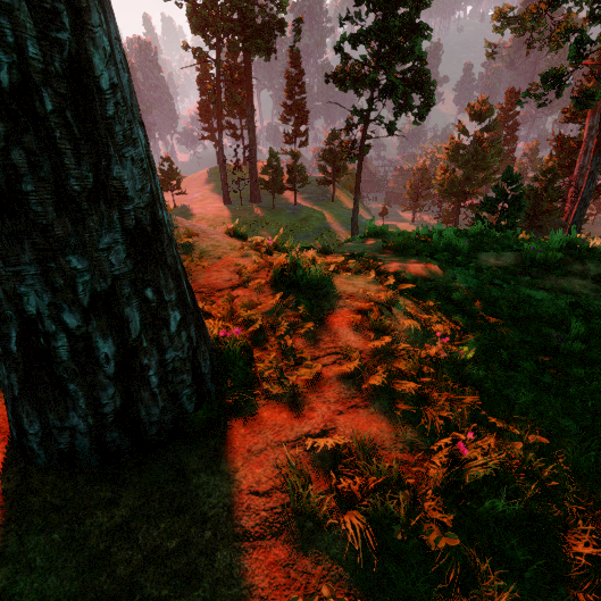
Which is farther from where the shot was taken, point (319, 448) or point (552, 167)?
point (552, 167)

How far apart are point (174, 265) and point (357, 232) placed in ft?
104

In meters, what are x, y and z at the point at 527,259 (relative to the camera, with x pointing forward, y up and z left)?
(7.03, 0.74, -4.17)

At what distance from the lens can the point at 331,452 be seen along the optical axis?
263 centimetres

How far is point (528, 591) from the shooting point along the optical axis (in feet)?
7.23

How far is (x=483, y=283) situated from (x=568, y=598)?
155 inches

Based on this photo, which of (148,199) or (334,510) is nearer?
(148,199)

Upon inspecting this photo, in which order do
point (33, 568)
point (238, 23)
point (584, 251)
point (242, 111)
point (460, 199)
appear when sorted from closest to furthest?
point (33, 568) → point (584, 251) → point (238, 23) → point (460, 199) → point (242, 111)

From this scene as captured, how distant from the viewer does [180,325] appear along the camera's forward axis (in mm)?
2479

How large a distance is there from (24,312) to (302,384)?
204cm

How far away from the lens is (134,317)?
2167mm

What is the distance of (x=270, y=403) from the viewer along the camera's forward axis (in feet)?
9.70

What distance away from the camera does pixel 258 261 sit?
508cm

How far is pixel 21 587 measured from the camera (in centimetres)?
185

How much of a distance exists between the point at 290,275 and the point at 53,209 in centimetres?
285

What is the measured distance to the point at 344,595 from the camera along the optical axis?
1.98 m

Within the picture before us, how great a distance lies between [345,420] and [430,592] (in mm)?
1141

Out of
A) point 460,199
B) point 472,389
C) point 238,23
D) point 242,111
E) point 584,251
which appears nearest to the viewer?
point 472,389

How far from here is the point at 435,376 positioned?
3.36 meters

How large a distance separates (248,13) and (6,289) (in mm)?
42002

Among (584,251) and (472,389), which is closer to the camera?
(472,389)

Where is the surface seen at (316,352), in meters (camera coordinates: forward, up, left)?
(3.50, -0.51, -0.14)

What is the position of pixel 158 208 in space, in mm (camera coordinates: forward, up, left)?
(2217, 564, 882)
